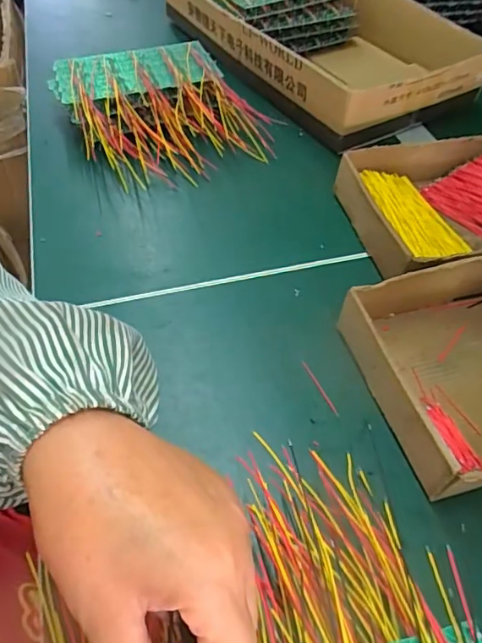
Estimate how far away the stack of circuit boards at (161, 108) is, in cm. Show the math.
Opposite edges: (83, 142), (267, 116)
True span: about 20.3 cm
Apparent span = sqrt((267 - 83)^2 + (142 - 116)^2) = 186 px
Focal length: about 530 px
Depth = focal length * true span / apparent span = 530 * 20.3 / 186 = 57.8 cm
